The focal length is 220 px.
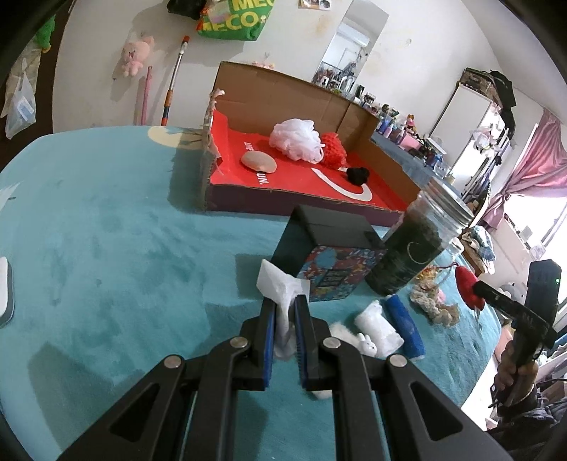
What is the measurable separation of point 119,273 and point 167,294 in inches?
1.73

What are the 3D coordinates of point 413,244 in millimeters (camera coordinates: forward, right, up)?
(173, 118, 1)

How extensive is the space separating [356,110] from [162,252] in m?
0.475

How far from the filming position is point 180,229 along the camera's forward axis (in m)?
0.178

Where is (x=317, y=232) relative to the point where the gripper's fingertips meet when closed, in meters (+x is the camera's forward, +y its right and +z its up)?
(0.002, 0.021, 0.043)

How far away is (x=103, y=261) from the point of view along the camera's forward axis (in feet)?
0.416

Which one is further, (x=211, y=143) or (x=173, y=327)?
(x=211, y=143)

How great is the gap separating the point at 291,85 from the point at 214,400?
452 millimetres

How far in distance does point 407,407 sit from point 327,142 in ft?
1.411

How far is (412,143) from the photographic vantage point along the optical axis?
128.5 centimetres

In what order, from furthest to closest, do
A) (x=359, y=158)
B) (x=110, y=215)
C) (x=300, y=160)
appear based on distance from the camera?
1. (x=359, y=158)
2. (x=300, y=160)
3. (x=110, y=215)

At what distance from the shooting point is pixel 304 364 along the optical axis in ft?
0.240

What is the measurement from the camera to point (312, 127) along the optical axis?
0.332 meters

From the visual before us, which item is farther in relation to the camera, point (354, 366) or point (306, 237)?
point (306, 237)

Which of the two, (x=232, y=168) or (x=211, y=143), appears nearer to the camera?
(x=211, y=143)

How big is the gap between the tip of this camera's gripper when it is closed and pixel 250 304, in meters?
0.037

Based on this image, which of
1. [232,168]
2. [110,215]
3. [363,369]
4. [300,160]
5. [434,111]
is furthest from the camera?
[434,111]

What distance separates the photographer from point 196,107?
102.8 centimetres

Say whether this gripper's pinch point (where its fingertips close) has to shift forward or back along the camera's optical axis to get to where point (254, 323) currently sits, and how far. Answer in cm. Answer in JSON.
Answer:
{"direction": "back", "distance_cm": 3.3}

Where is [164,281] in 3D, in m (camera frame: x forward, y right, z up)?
(0.142, -0.088, -0.026)

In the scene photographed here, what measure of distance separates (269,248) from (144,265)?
11.2cm

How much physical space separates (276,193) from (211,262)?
3.47 inches

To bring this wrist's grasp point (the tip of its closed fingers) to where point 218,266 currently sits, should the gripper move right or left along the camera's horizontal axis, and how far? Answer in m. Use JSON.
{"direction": "left", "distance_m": 0.052}

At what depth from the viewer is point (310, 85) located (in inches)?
13.36

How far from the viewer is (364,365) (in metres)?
0.066

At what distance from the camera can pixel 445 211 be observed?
146 mm

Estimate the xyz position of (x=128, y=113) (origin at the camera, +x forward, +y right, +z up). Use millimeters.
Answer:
(874, -936, 798)
